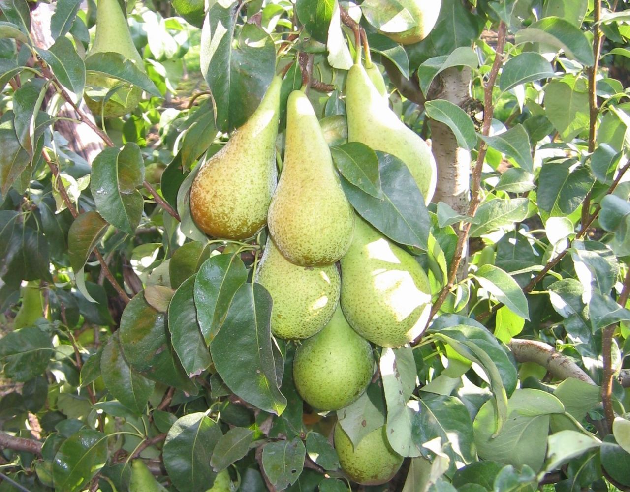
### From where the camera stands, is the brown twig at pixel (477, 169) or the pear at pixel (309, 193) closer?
the pear

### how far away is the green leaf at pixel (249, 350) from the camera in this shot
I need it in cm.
65.9 centimetres

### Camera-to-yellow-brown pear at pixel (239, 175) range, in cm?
65.2 centimetres

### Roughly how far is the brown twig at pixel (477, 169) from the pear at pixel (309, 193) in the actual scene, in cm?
16.8 centimetres

